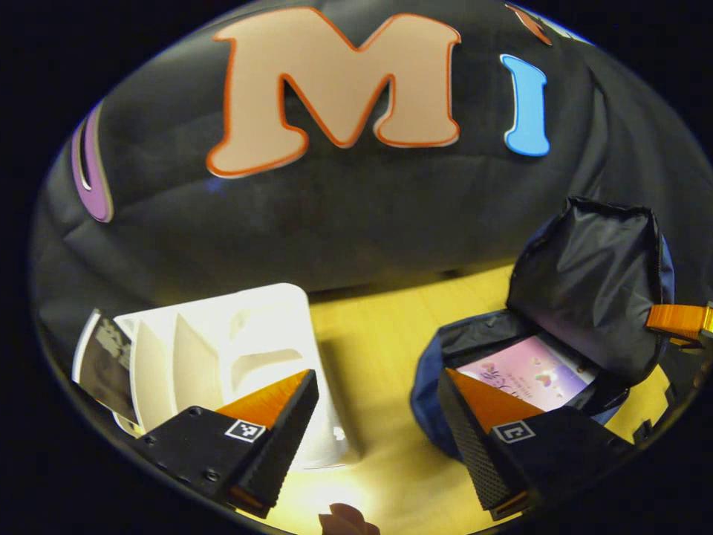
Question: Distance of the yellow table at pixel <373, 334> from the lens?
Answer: 0.432 meters

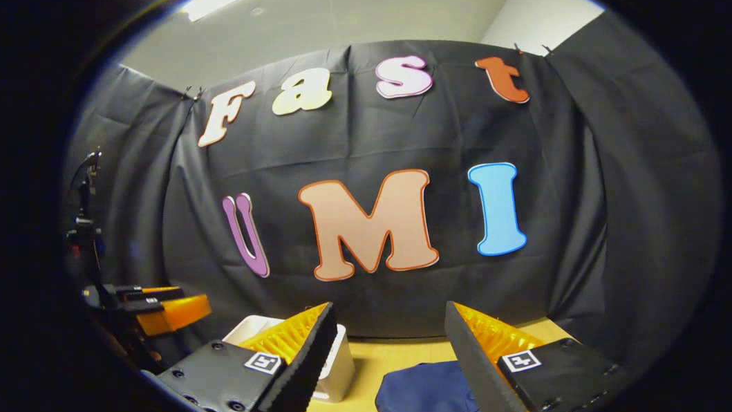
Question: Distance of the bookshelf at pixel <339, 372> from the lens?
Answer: 0.330 meters

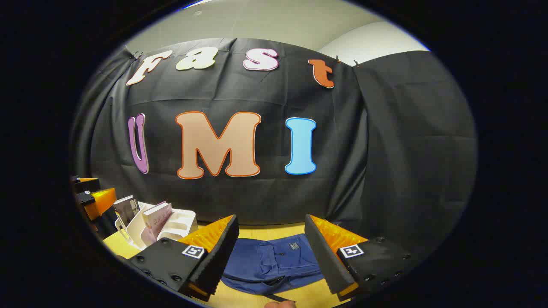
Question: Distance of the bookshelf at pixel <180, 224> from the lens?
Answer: 0.306 meters

